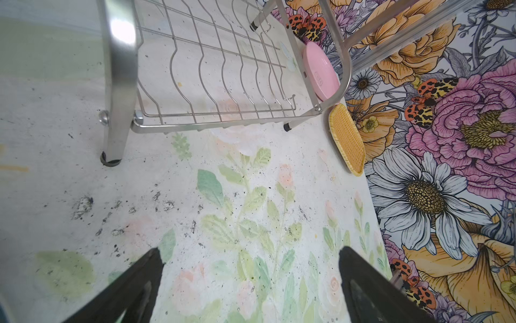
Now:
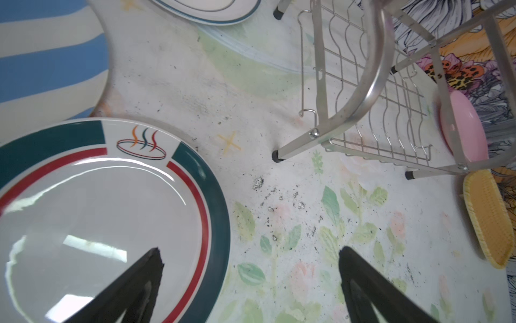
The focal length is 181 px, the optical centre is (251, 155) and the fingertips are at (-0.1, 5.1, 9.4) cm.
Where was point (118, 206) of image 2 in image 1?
out of view
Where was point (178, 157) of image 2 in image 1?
out of view
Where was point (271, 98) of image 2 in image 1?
[78, 78]
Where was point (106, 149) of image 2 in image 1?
out of view
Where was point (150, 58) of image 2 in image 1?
out of view
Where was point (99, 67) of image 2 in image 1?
out of view
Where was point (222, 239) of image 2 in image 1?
out of view
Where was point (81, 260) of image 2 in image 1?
out of view
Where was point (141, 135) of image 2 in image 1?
out of view
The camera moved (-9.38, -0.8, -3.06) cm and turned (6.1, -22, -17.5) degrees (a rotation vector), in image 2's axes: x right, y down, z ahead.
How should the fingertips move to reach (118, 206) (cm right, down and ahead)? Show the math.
Match in image 1: out of view, so can't triangulate
Depth ≈ 16.5 cm
Right of the camera ≈ -12.1 cm
Down from the camera ≈ 4.3 cm
From the fingertips = (right, down, depth) − fingertips = (-12.1, 4.3, 16.5) − (-0.1, 5.1, 9.4) = (-12.0, -0.8, 7.1) cm
If I closed now, would that point be between the fingertips? no
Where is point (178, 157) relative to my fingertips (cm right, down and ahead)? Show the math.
Match in image 1: out of view, so can't triangulate
Depth ≈ 18.0 cm
Right of the camera = (x − centre x) × depth / focal length = (178 − 251) × 18.0 / 181 = -7.3 cm
Down from the camera = (y − centre y) × depth / focal length = (157 − 155) × 18.0 / 181 = 0.2 cm
From the fingertips = (right, down, depth) − fingertips = (-7.3, 0.2, 18.0) − (-0.1, 5.1, 9.4) = (-7.2, -4.9, 8.6) cm
If I closed now, would that point be between the fingertips? no
